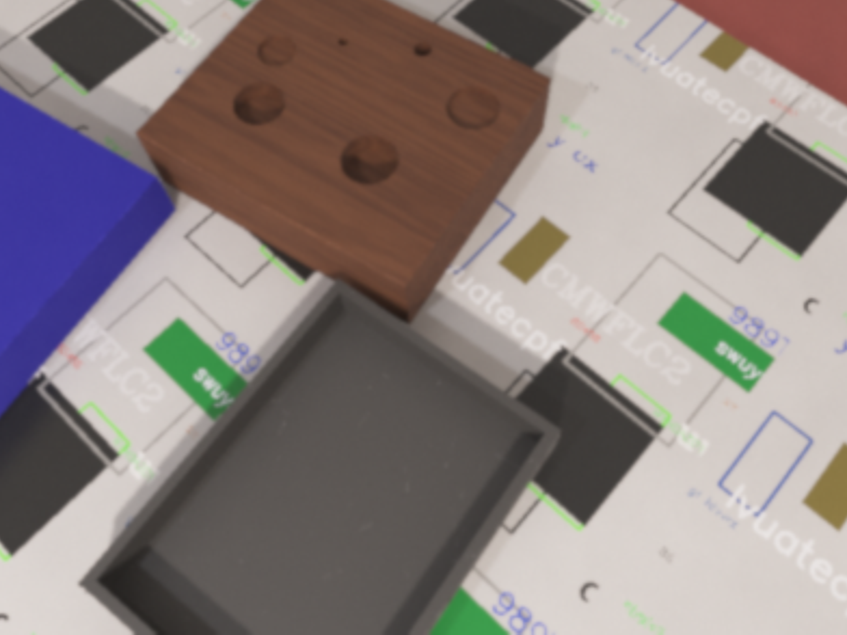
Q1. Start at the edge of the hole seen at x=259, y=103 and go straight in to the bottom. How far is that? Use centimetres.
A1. 1

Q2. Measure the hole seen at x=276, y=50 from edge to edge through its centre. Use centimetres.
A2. 2

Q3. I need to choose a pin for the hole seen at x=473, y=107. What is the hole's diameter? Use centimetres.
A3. 2

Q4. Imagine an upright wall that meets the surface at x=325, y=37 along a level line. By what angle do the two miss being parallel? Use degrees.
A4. 90

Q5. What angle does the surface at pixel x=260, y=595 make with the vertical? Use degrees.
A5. 90

